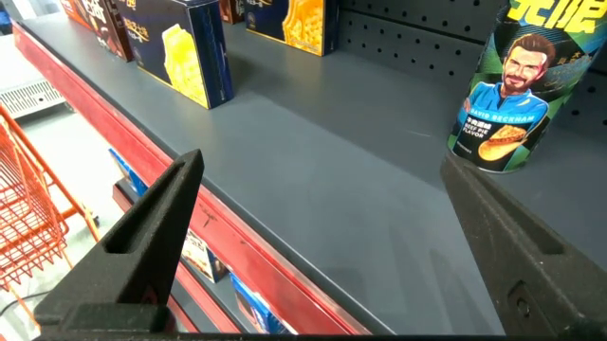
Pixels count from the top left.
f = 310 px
What's the camera's distance to the grey shelf board at <332, 180>? In inches, please. A rough figure will do.
11 in
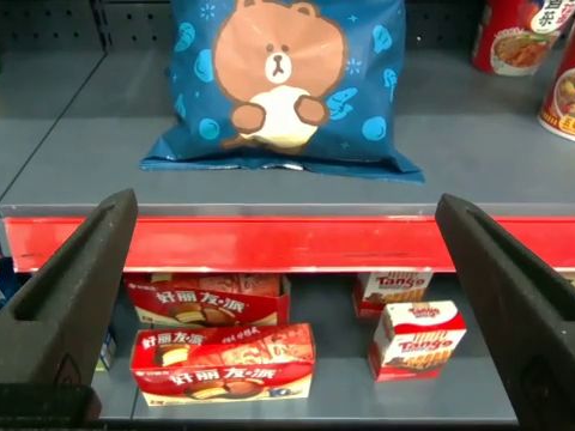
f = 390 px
What's the camera's distance to the bear-printed bag at <282, 78>? In inches, please. A rough figure will do.
10 in
